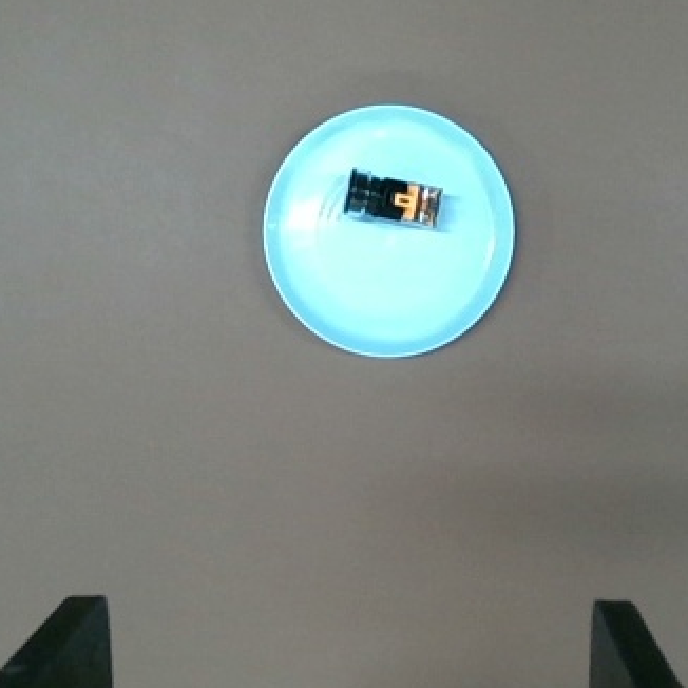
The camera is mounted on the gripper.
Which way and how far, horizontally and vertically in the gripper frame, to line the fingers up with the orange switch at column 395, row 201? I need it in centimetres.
0.6 centimetres to the right, 12.1 centimetres up.
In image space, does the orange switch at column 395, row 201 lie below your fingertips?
No.
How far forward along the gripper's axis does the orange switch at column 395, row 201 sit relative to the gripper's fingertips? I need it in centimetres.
Approx. 43.2 centimetres.
